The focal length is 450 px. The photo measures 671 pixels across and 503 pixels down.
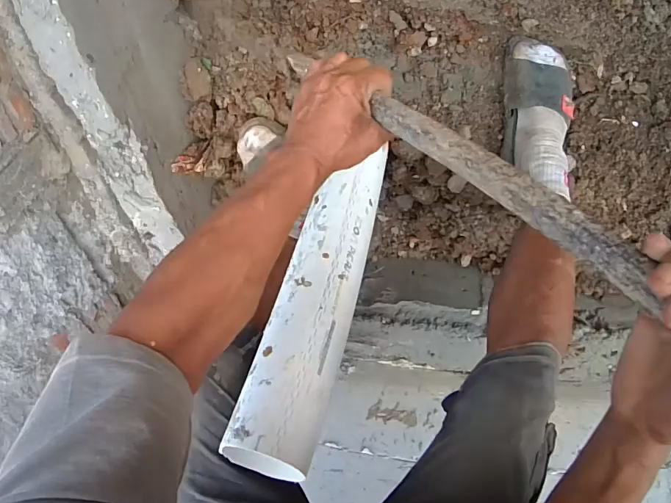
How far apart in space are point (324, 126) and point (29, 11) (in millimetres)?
495

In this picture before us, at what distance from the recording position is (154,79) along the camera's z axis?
656mm

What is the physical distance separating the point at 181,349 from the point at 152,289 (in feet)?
0.155

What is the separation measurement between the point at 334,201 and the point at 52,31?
1.553ft

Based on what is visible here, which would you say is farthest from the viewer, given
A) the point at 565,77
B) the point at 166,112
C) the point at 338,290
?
the point at 166,112

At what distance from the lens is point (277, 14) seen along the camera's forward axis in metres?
0.664

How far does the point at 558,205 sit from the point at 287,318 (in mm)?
305

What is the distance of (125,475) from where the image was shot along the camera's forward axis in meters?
0.190

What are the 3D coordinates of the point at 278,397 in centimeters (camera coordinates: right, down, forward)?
(-5.0, 14.1, 41.5)

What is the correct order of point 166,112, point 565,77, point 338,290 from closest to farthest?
1. point 338,290
2. point 565,77
3. point 166,112

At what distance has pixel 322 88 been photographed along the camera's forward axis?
37.0cm

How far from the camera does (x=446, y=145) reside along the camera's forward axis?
0.317 m

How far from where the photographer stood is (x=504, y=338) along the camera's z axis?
1.590 feet

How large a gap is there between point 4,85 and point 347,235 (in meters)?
0.945

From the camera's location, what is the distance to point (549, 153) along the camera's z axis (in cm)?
56.3

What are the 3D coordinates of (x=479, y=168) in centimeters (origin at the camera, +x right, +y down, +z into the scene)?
(9.9, -5.3, 29.6)

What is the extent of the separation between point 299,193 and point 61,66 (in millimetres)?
479

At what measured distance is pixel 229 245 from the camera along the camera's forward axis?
12.87 inches

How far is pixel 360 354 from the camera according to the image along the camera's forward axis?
91.9cm

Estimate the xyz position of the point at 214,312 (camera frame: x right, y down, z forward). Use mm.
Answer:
(-86, 46, 319)

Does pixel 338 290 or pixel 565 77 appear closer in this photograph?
pixel 338 290
